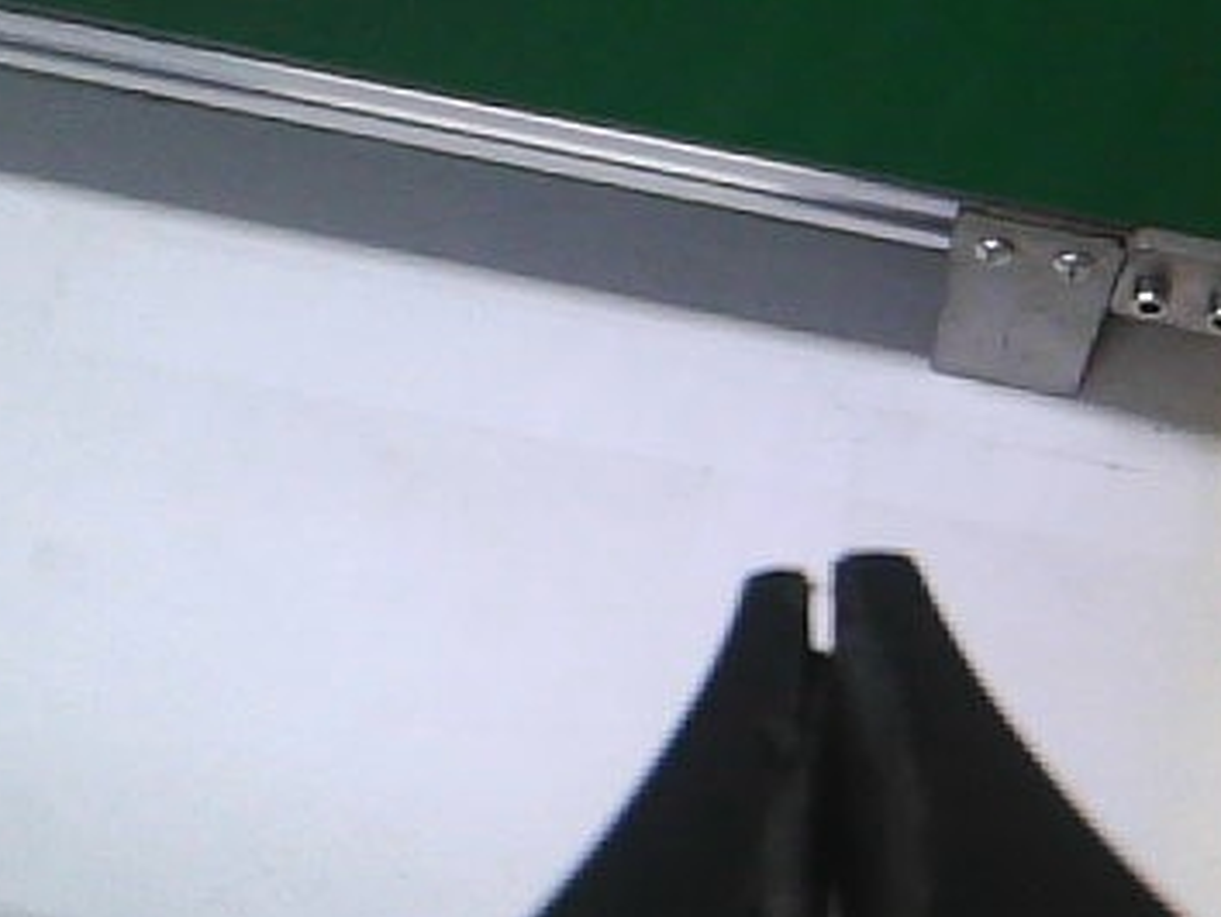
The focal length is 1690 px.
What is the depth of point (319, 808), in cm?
33.7
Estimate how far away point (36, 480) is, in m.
0.370
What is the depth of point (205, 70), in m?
0.344
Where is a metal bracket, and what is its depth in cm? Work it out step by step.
Location: (1029, 280)
Edge pixels: (948, 287), (1101, 318)
Apparent size = √((1101 − 948)² + (318 − 287)²) = 156 px
True size ≈ 3.2 cm
Depth = focal length × true size ÷ apparent size = 1690 × 3.2 ÷ 156 = 34.7 cm
